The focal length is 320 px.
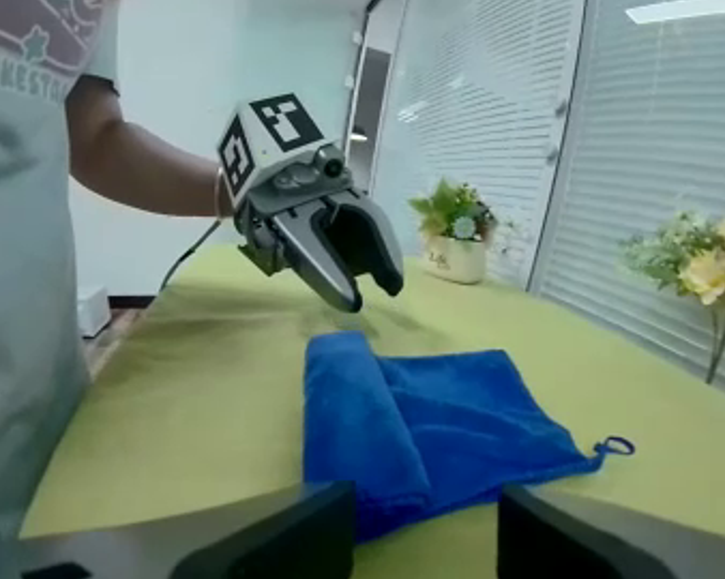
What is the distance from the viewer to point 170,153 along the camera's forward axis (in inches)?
13.07

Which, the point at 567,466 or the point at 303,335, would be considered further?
the point at 303,335

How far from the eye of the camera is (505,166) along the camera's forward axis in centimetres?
69.7

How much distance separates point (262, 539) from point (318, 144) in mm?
291

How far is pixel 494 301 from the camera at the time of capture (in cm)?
49.2

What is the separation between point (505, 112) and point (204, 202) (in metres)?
0.702

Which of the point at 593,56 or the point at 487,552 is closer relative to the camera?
the point at 487,552

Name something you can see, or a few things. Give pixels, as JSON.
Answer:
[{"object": "towel", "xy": [412, 419]}]

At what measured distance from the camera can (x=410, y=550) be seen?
10.6cm

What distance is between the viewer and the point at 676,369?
29.3 cm

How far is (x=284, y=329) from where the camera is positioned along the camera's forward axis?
30.5 centimetres

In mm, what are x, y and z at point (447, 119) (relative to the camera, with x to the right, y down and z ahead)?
(252, -550, 965)

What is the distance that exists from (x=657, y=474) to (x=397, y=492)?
180 mm

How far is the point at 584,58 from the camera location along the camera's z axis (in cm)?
47.6

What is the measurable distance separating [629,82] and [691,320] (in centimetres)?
41.1

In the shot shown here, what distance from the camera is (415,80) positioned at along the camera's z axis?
1206 millimetres

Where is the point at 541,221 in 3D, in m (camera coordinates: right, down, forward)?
(0.349, -0.142, 0.581)

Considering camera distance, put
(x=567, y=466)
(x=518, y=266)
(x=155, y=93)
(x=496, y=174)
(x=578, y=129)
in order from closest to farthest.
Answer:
(x=567, y=466)
(x=578, y=129)
(x=518, y=266)
(x=496, y=174)
(x=155, y=93)
